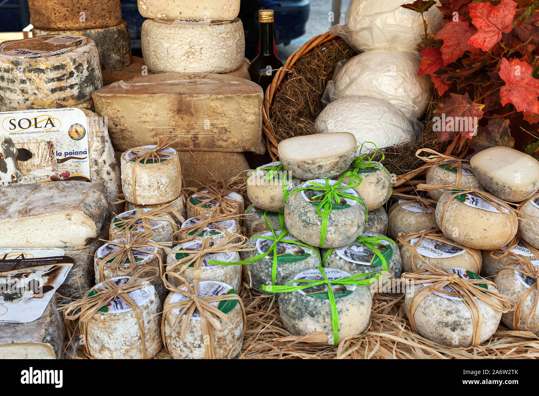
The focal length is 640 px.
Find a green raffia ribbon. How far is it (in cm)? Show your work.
Position in the image: (330, 293)
Endpoints: (263, 290), (377, 279)
Apparent size = sqrt((377 - 263)**2 + (290 - 279)**2) = 115 px
Physical size ~ 16.5 cm
Distance = focal length * physical size / apparent size = 640 * 16.5 / 115 = 91.8 cm
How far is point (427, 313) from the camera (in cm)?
92.3
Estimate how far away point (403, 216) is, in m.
1.101
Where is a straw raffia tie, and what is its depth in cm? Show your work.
Position in the image: (459, 291)
Endpoints: (401, 276), (511, 310)
Apparent size = sqrt((511 - 401)**2 + (310 - 276)**2) = 115 px
Physical size ~ 16.7 cm
Distance = focal length * physical size / apparent size = 640 * 16.7 / 115 = 92.9 cm
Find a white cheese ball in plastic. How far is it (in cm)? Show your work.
Position in the image: (366, 121)
Endpoints: (321, 112), (413, 131)
Apparent size = sqrt((413 - 321)**2 + (131 - 112)**2) = 94 px
Physical size ~ 17.7 cm
Distance = focal length * physical size / apparent size = 640 * 17.7 / 94 = 120.5 cm
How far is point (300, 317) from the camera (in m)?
0.914
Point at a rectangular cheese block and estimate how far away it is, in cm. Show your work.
Position in the image: (183, 112)
Endpoints: (96, 107), (261, 117)
Apparent size = sqrt((261 - 96)**2 + (117 - 107)**2) = 165 px
Physical size ~ 31.4 cm
Distance = focal length * physical size / apparent size = 640 * 31.4 / 165 = 121.8 cm
